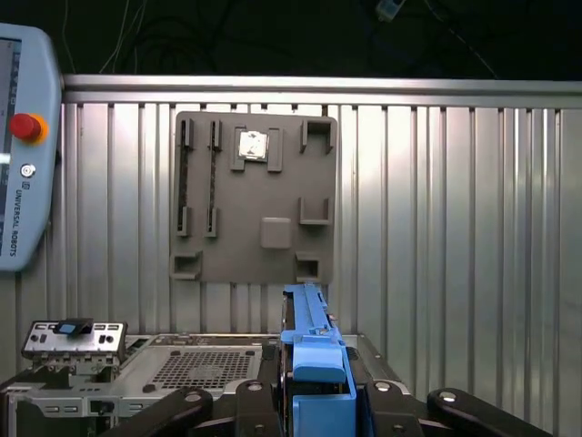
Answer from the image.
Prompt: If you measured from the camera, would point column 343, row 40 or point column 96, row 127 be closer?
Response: point column 96, row 127

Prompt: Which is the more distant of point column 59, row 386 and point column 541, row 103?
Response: point column 541, row 103

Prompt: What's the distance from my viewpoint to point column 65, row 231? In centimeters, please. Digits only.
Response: 46.4

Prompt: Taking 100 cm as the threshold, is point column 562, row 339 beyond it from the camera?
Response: no

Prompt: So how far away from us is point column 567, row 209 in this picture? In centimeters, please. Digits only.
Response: 48.8

